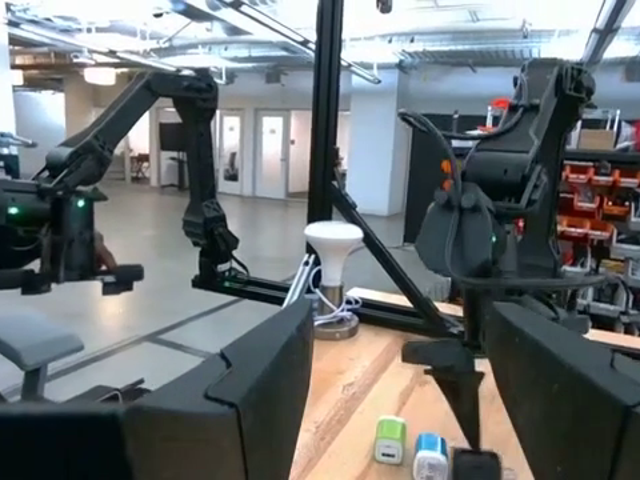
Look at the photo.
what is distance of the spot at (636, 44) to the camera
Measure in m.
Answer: It's roughly 4.138 m from the lens.
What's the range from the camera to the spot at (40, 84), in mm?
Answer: The depth is 5332 mm.
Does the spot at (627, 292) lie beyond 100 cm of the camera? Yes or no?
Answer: yes
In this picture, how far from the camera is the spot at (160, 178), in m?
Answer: Depth: 5.349 m.
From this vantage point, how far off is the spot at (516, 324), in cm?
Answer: Around 8.5 cm.
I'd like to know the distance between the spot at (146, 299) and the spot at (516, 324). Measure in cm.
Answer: Roughly 340.7 cm.
